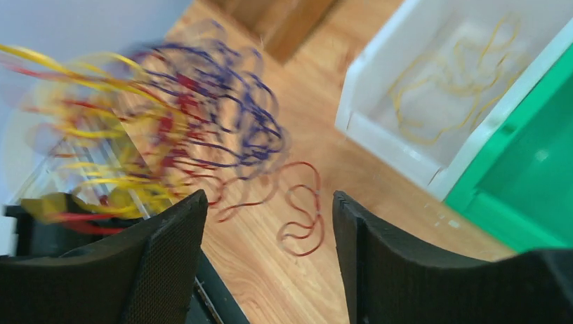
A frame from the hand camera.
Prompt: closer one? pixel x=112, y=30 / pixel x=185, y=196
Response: pixel x=185, y=196

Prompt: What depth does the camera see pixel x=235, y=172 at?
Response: ~377 mm

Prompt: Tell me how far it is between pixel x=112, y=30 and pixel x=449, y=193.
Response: ~559 mm

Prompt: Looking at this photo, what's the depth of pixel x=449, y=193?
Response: ~238 mm

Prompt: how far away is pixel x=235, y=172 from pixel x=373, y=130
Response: ~181 mm

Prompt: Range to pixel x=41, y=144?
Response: ~547 mm

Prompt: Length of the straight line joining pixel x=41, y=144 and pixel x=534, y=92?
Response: ~710 mm

